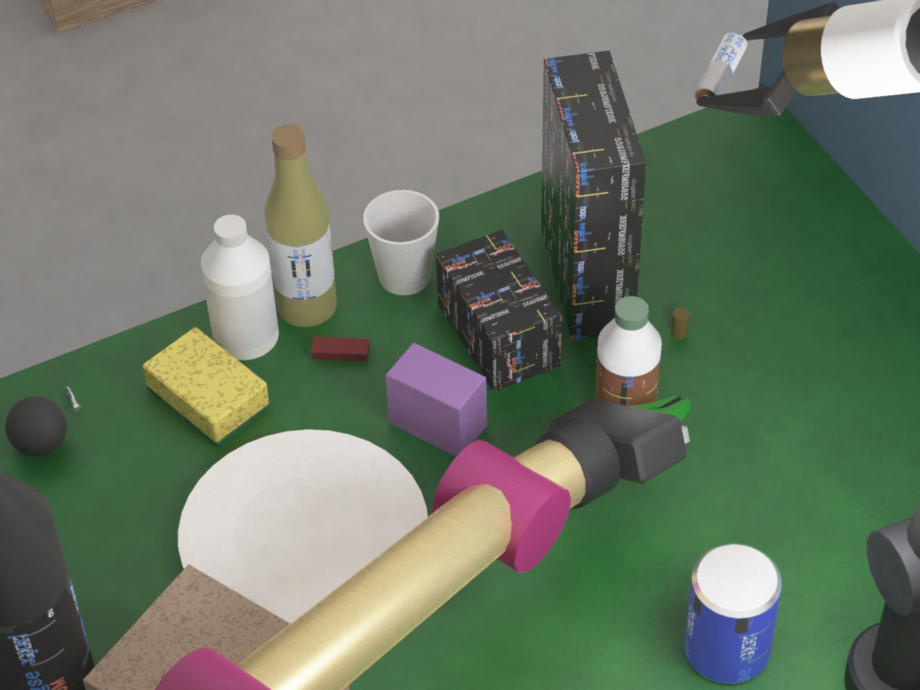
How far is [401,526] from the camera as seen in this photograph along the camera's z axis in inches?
75.19

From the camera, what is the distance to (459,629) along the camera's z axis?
6.070ft

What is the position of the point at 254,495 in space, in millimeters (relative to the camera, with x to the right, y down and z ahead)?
(-189, 139, 1944)

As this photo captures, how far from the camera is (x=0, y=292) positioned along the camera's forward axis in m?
2.99

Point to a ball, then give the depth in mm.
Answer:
(36,425), 1944 mm

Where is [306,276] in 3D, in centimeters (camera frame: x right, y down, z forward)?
(-14.7, -6.6, 202.8)

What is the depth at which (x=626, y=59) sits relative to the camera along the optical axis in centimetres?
328.1

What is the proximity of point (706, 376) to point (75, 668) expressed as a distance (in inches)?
26.11

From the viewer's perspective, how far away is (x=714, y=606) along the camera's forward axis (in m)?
1.73

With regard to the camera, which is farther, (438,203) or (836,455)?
(438,203)

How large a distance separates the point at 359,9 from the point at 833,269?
143.5 centimetres

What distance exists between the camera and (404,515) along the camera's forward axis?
1.92m

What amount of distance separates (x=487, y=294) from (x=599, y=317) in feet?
0.39

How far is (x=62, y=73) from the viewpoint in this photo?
3.28 m

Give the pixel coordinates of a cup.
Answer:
(402,239)

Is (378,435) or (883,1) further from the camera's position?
(378,435)

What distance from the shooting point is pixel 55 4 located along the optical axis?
129.89 inches

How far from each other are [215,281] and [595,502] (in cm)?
41.0

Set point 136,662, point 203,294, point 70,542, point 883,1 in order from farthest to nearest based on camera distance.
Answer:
point 203,294
point 70,542
point 136,662
point 883,1
